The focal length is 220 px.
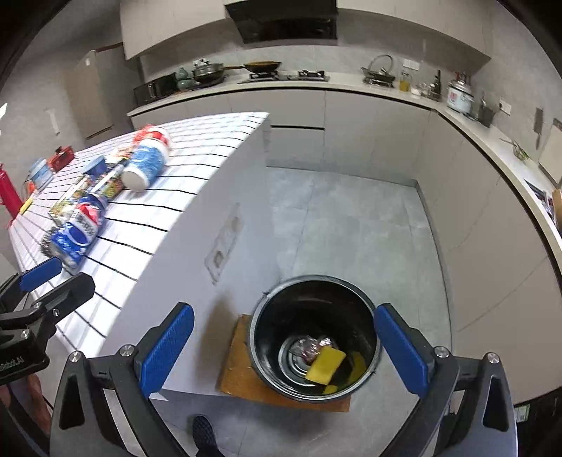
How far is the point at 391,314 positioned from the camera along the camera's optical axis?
0.304 ft

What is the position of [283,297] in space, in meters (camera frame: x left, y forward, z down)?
(-0.002, 0.421, 0.109)

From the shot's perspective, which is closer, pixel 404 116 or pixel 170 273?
pixel 170 273

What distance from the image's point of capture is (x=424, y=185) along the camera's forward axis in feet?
4.663

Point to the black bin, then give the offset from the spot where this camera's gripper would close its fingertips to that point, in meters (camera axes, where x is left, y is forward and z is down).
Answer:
(309, 302), offset (-0.060, 0.340, 0.098)

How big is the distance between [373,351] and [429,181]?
1547mm

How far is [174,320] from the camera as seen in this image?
0.088m

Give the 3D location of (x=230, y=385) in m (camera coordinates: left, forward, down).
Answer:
(0.141, 0.485, 0.389)

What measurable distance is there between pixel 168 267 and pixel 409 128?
5.798 feet

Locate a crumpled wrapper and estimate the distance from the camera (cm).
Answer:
(310, 348), 51.6 cm

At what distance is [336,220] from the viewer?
1.451 m

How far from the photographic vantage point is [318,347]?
50.9 cm

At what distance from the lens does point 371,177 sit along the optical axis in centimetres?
173.9

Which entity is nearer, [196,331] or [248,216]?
[196,331]

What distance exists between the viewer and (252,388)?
1.580 ft

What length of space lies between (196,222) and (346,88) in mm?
1517

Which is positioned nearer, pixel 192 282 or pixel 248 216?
pixel 192 282

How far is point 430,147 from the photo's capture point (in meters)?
1.236

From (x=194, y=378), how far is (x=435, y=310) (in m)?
1.226

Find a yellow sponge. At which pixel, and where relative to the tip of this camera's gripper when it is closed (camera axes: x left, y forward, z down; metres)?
(325, 364), offset (-0.106, 0.343, 0.266)
